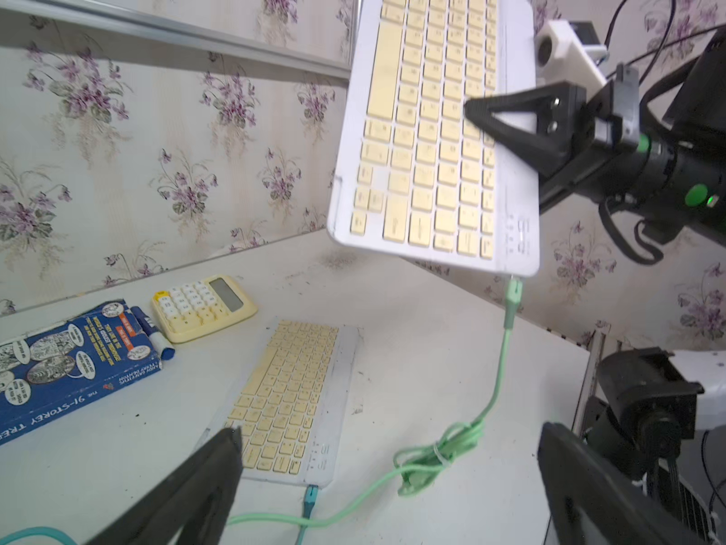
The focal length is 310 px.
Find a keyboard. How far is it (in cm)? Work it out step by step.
Position in the image: (285, 403)
Opposite edges: (230, 390), (344, 410)
Size in pixels = sqrt((344 - 230)**2 + (410 - 390)**2) = 116 px
Real size ~ 14.7 cm
Distance = focal length * real size / size in pixels = 310 * 14.7 / 116 = 39.3 cm
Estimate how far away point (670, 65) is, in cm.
48.0
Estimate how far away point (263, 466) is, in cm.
31.9
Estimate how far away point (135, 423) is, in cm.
33.9
